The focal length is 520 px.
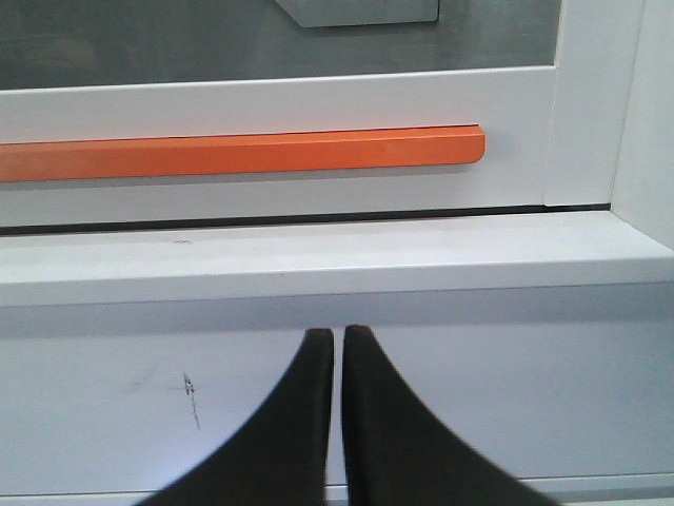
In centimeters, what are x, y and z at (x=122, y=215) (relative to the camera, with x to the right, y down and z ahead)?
(-16.8, -1.5, 40.3)

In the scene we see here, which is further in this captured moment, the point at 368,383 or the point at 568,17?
the point at 568,17

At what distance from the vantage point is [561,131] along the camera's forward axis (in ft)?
1.259

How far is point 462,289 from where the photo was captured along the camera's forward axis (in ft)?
1.207

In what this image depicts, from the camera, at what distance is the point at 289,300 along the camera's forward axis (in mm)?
380

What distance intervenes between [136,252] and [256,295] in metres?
0.096

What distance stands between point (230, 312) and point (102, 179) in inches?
5.30

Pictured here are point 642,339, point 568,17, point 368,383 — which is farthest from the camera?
point 642,339

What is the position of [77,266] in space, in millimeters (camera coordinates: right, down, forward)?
(-185, 22, 368)

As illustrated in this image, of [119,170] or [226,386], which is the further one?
[226,386]

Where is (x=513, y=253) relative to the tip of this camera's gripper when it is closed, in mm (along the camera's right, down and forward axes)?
(122, -17, 246)

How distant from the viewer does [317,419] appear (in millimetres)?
78

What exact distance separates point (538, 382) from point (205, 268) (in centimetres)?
26.8

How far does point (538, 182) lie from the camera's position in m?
0.399

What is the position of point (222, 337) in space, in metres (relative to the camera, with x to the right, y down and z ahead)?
(-0.087, 0.077, 0.389)

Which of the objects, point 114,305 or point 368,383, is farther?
point 114,305

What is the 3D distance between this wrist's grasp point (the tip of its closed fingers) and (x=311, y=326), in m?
0.272

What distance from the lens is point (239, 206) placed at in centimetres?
40.1

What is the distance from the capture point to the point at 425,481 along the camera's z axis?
0.062 metres

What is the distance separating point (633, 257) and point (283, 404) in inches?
13.45

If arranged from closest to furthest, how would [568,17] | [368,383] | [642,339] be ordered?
[368,383], [568,17], [642,339]

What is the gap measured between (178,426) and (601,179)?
385 mm

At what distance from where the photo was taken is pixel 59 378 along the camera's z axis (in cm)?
39.6

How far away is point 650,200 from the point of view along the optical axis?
37.3 centimetres

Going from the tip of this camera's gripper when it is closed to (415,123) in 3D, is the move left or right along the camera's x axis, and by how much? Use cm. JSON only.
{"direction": "right", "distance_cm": 5.5}

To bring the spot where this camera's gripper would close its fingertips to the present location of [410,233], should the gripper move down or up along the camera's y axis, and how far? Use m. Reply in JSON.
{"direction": "up", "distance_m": 0.031}

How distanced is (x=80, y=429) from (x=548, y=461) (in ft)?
1.259
